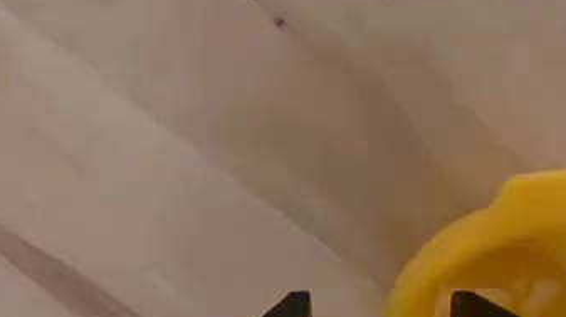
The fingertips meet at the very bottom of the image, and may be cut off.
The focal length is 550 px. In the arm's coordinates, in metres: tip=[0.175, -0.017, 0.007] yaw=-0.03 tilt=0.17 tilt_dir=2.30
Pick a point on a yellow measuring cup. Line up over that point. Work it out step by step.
Yellow measuring cup: at (551, 250)
Where the gripper would land: (391, 291)
Gap right in the picture ≈ 0.035 m
Gap up in the picture ≈ 0.008 m
Picture right, in the arm's axes = (cos(yaw), sin(yaw)) = (cos(-0.03), sin(-0.03)) = (1.000, -0.030)
Picture up, in the arm's axes = (-sin(yaw), cos(yaw)) = (0.030, 1.000)
Move = gap right × picture right + gap up × picture up = 0.035 × (1.000, -0.030) + 0.008 × (0.030, 1.000) = (0.035, 0.007) m
New position = tip + move = (0.175, -0.017) + (0.035, 0.007) = (0.210, -0.010) m
Length of the move = √(0.035² + 0.007²) = 0.036 m
Lined up before moving (within 0.02 m)? 0.036 ≥ 0.02, so no
